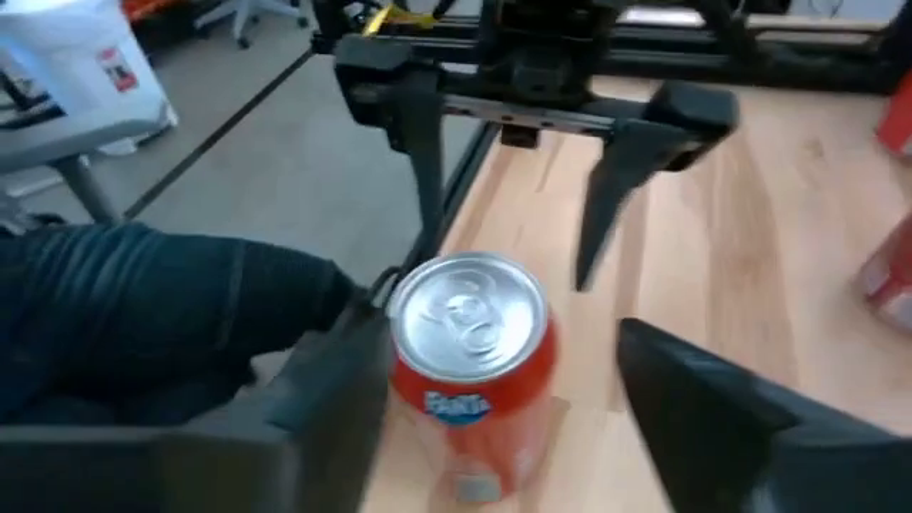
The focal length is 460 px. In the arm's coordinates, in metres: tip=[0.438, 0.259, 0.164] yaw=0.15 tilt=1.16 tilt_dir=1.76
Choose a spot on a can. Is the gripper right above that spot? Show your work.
Can: pixel (463, 362)
Where the gripper would land: below the image
Offset right in the image ≈ -0.014 m
Offset up in the image ≈ 0.016 m
Image right, in the arm's axes = (cos(yaw), sin(yaw)) = (cos(0.15), sin(0.15)) = (0.989, 0.149)
Image up, in the arm's axes = (-sin(yaw), cos(yaw)) = (-0.149, 0.989)
Move = offset right × image right + offset up × image up = -0.014 × (0.989, 0.149) + 0.016 × (-0.149, 0.989) = (-0.016, 0.014) m
Target = tip + move = (0.438, 0.259) + (-0.016, 0.014) = (0.422, 0.273) m
Distance to move = √((-0.016)² + 0.014²) = 0.021 m
Lined up (within 0.02 m)? 0.021 ≥ 0.02, so no
